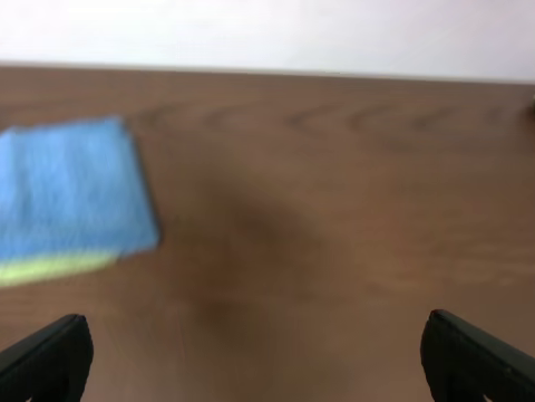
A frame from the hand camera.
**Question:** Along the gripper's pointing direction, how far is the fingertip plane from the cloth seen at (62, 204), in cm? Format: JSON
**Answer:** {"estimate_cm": 23.5}

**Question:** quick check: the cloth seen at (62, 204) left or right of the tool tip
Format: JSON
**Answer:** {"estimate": "left"}

